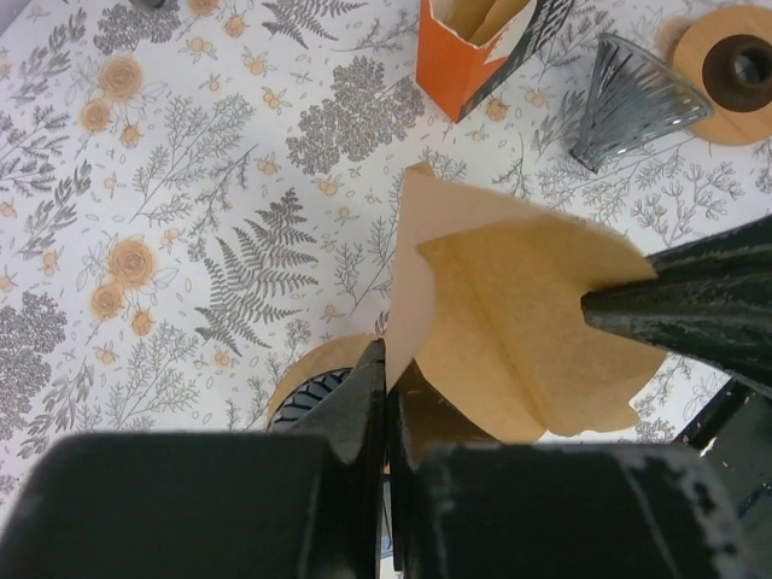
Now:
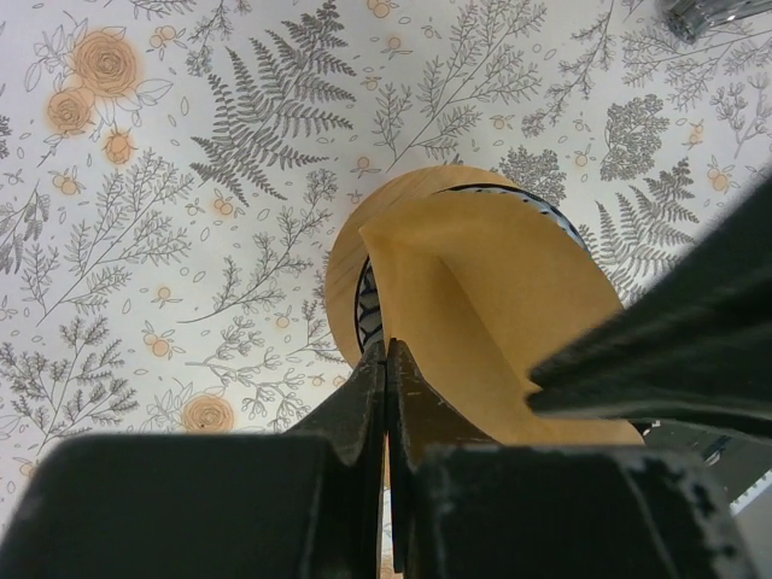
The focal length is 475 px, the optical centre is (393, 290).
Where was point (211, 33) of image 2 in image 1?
[204, 228]
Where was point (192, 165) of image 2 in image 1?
[196, 329]
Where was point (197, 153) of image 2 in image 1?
[199, 320]
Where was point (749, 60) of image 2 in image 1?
[659, 174]
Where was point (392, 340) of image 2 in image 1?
moved
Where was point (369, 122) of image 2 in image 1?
[331, 276]
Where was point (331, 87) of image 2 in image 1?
[297, 254]
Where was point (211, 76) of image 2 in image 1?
[206, 260]
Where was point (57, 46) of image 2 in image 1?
[97, 256]
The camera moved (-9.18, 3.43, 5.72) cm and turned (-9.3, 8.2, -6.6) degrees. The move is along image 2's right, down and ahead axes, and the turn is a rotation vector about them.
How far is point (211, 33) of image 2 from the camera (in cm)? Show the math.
In image 1: (204, 228)
Lens distortion: small
Without the rotation = (204, 228) rotated by (9.3, -8.2, 6.6) degrees = (124, 111)
Shift in x = 124 - 211 = -87 px
Pixels from centre = 124 - 393 = -269 px
Depth = (focal length · move right - pixels from centre · move ahead) / shift = (475 · (-9.18) - (-269) · 5.72) / (-87) = (-4360.5 - (-1538.68)) / (-87) = -2821.82 / (-87) = 32.4 cm
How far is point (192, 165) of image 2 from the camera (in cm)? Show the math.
In image 1: (196, 329)
Lens distortion: small
Without the rotation = (196, 329) rotated by (9.3, -8.2, 6.6) degrees = (111, 223)
Shift in x = 111 - 192 = -81 px
Pixels from centre = 111 - 393 = -282 px
Depth = (focal length · move right - pixels from centre · move ahead) / shift = (475 · (-9.18) - (-282) · 5.72) / (-81) = (-4360.5 - (-1613.04)) / (-81) = -2747.46 / (-81) = 33.9 cm
